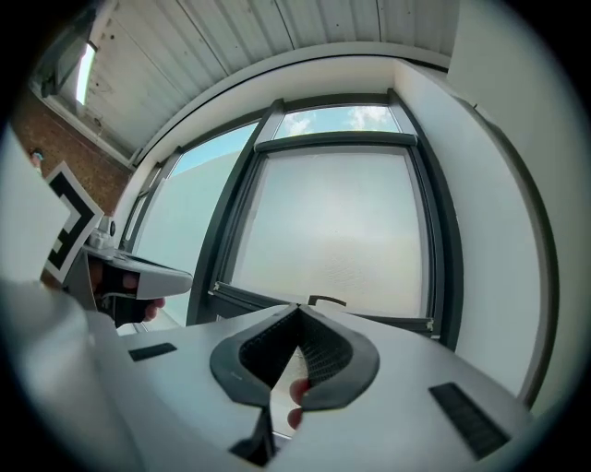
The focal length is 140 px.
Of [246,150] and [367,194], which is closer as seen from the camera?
[367,194]

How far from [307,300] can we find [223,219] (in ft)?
1.587

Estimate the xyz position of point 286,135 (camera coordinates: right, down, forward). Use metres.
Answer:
(-0.083, -0.709, 0.838)

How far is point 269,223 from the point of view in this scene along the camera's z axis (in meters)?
0.614

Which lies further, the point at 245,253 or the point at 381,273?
the point at 245,253

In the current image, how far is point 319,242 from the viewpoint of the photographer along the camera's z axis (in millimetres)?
522

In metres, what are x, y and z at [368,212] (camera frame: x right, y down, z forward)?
(0.275, -0.096, 0.508)

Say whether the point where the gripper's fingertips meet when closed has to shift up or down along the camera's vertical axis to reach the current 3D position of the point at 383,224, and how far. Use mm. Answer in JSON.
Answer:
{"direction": "up", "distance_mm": 100}

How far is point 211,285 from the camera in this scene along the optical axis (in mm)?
509

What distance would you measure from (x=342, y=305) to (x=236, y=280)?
1.451ft

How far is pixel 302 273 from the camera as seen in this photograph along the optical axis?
502mm

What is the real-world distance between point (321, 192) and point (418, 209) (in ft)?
1.334

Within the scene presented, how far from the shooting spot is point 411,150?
0.463 m

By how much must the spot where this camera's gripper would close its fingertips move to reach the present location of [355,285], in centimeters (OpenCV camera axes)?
(19.7, 11.1, 33.2)

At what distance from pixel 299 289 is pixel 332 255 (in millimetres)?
173

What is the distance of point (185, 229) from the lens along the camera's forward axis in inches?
31.08

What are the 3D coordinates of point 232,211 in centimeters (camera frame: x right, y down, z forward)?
(-30.4, -11.6, 59.6)

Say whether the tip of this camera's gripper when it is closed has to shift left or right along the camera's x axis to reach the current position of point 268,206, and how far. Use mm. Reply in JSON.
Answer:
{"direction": "left", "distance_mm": 138}

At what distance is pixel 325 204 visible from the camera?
0.570m

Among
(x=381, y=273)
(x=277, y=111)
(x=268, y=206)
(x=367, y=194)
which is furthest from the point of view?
(x=277, y=111)

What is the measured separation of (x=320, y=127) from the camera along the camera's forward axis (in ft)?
2.558

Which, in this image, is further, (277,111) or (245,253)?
(277,111)

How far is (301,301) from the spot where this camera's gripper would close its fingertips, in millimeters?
401

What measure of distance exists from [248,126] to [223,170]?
0.587 metres

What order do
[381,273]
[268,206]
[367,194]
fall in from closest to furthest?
[381,273]
[367,194]
[268,206]

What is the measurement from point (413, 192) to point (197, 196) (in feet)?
4.196

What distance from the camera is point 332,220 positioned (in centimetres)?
53.7
